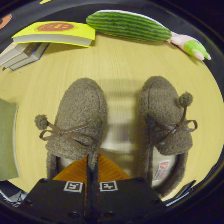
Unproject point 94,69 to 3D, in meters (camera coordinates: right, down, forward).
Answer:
(-0.038, -0.119, 0.226)

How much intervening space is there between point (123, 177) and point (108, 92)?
6.69 inches

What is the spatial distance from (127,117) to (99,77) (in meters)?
0.118

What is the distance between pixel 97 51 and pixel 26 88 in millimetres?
248

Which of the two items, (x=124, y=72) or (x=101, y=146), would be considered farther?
(x=124, y=72)

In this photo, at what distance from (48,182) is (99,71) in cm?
24.7

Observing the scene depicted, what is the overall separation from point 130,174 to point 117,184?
11.4 centimetres

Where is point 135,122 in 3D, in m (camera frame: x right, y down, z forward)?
(0.044, 0.021, 0.183)

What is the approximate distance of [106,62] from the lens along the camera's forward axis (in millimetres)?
234

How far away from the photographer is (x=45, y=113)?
0.626 ft

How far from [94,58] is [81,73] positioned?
7.4 cm

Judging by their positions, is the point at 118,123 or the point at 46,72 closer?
the point at 118,123

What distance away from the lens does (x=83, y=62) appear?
237 mm

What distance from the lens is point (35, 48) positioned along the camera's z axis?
0.718ft

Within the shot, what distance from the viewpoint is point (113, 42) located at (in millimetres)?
273

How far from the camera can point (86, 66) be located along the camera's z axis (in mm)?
231

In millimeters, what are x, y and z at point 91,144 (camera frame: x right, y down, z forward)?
(-25, 46, 121)

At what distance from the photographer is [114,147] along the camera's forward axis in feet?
0.553

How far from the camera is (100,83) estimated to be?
0.211 metres

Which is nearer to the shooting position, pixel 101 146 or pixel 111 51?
pixel 101 146

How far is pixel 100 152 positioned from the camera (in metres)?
0.167
